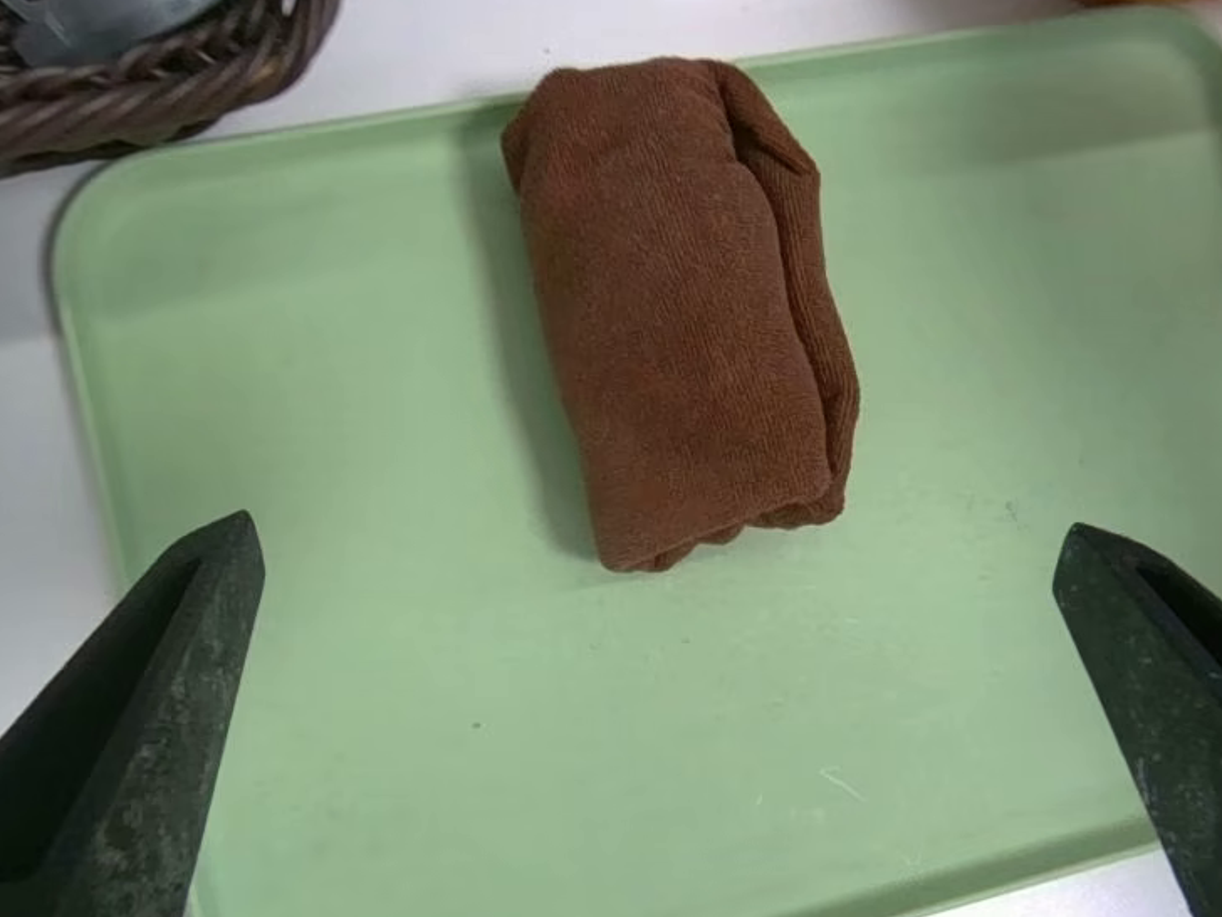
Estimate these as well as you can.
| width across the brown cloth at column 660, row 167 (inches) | 3.1 |
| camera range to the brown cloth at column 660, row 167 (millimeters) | 279 |
